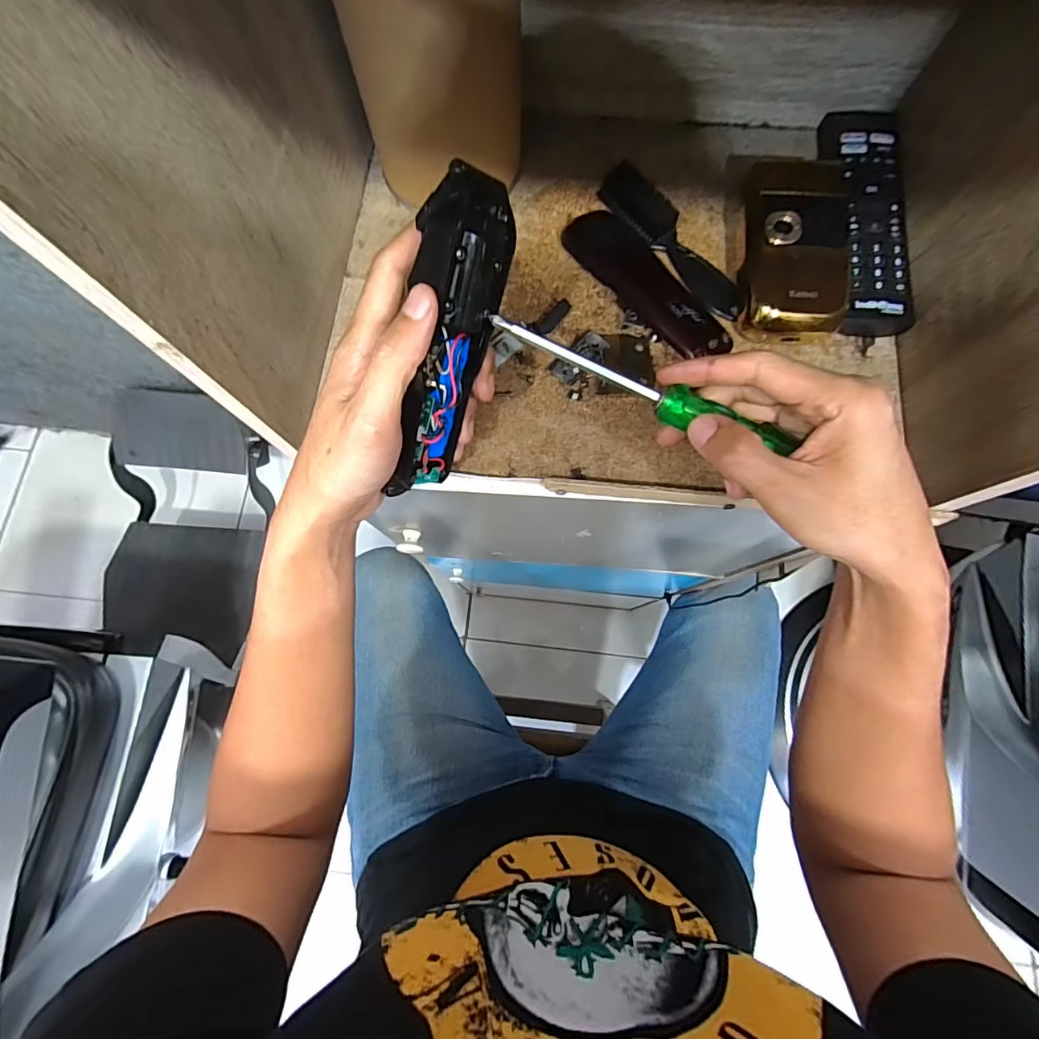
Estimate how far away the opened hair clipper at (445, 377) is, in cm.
26.6
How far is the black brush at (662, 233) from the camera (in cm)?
34.7
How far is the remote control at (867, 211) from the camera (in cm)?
33.8
